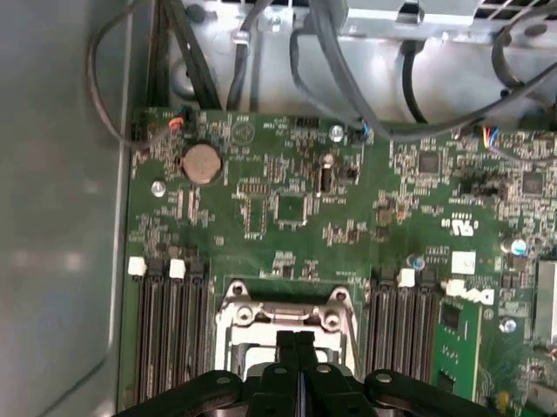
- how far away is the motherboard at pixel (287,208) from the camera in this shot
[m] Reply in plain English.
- In this image, the depth of the motherboard at pixel (287,208) is roughly 0.187 m.
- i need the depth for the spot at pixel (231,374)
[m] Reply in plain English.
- From the lens, the spot at pixel (231,374) is about 0.108 m away.
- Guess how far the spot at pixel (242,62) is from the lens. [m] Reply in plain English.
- From the lens, the spot at pixel (242,62) is about 0.201 m away.
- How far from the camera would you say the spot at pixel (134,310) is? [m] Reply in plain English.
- The estimated depth of the spot at pixel (134,310) from the camera is 0.186 m.
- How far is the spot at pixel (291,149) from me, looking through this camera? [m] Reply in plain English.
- From the viewpoint of this photo, the spot at pixel (291,149) is 0.188 m away.
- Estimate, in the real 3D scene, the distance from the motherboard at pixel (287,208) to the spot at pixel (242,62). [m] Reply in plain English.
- Measured in 3D, the distance from the motherboard at pixel (287,208) to the spot at pixel (242,62) is 0.091 m.
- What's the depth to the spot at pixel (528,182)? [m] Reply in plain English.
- From where the picture was taken, the spot at pixel (528,182) is about 0.187 m away.
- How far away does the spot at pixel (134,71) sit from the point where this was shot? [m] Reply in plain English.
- The spot at pixel (134,71) lies at roughly 0.186 m from the camera.
